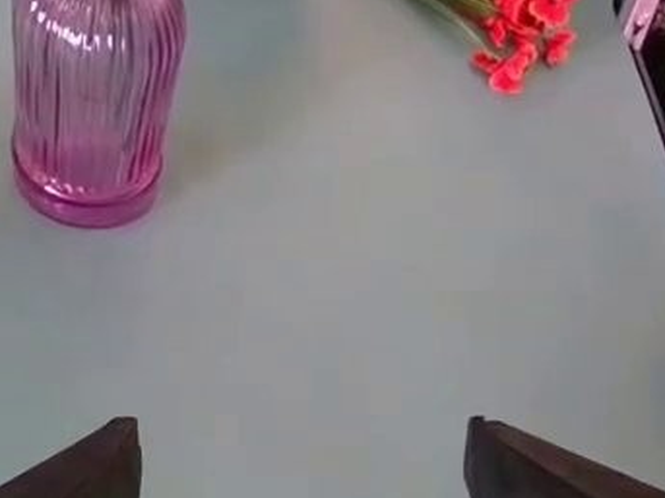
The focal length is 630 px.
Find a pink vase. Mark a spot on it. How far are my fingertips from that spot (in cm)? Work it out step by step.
Where the fingertips would meet: pixel (310, 445), depth ≈ 11.0 cm
Pink vase: pixel (97, 28), depth ≈ 20.4 cm
Ahead = object depth − fingertip depth = 20.4 − 11.0 = 9.4 cm
Right of the fingertips ≈ -6.0 cm
Down from the fingertips ≈ -12.0 cm
Straight-line distance = √(ahead² + right² + down²) = √(9.4² + (-6.0)² + (-12.0)²) = 16.4 cm
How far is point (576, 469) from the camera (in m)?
0.083
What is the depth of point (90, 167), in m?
0.250
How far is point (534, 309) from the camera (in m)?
0.332
